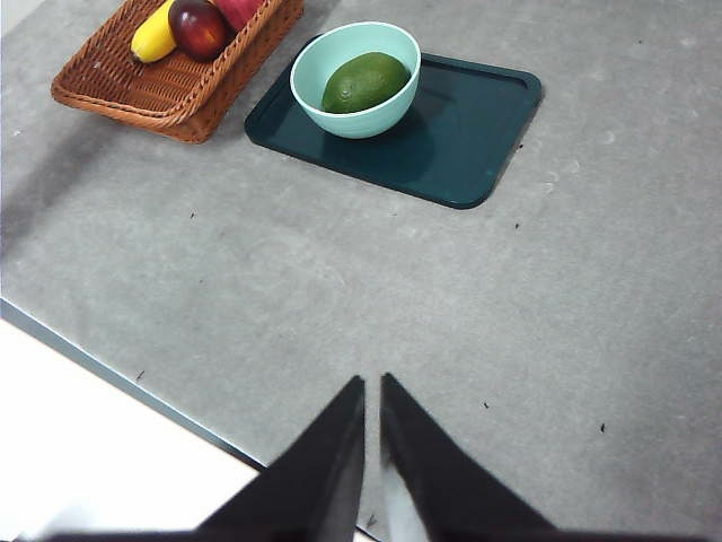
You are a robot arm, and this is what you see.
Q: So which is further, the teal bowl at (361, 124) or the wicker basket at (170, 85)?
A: wicker basket
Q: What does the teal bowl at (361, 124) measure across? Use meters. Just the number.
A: 0.121
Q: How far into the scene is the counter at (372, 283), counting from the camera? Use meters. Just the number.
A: 0.416
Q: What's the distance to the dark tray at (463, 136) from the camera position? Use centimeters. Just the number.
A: 47.1
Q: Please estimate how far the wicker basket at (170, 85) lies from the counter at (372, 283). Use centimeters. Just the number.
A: 35.5
